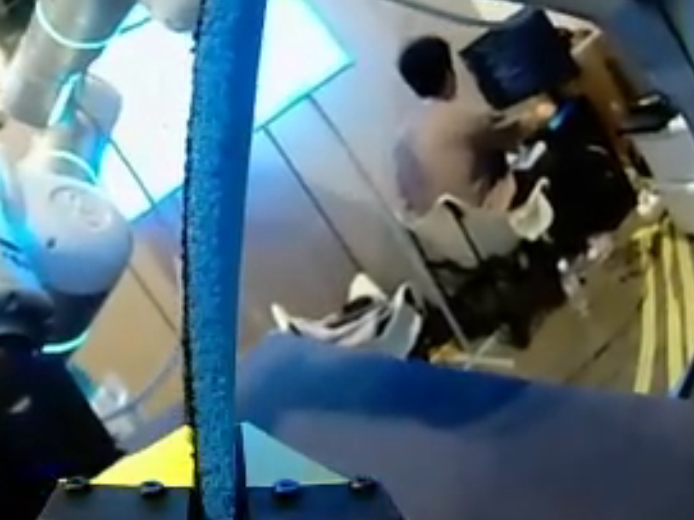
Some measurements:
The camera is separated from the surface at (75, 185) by 35 centimetres.
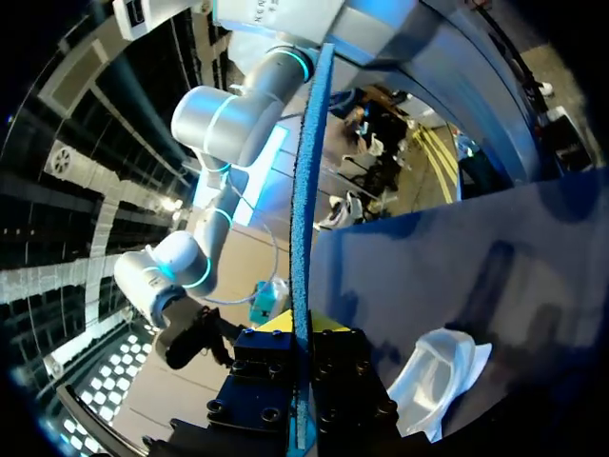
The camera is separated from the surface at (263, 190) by 206 centimetres.
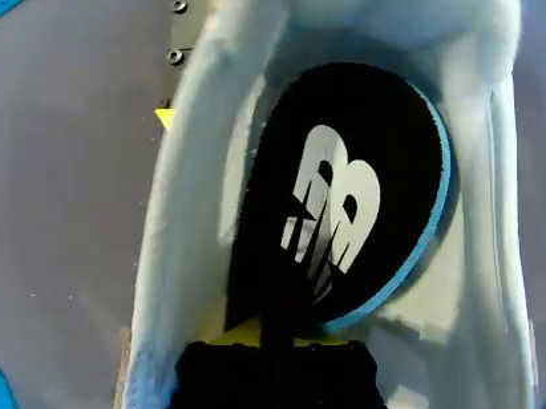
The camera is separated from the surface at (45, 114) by 14 centimetres.
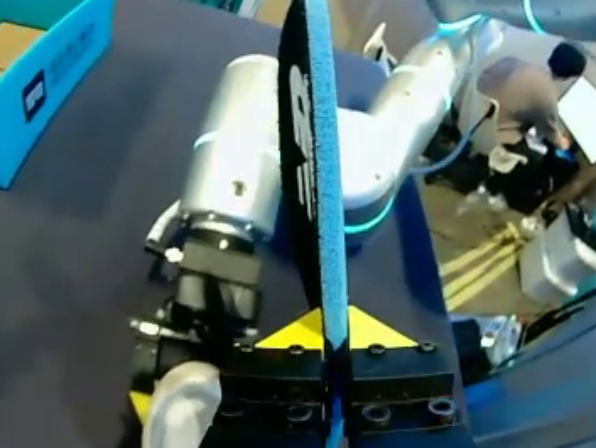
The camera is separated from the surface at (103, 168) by 43 centimetres.
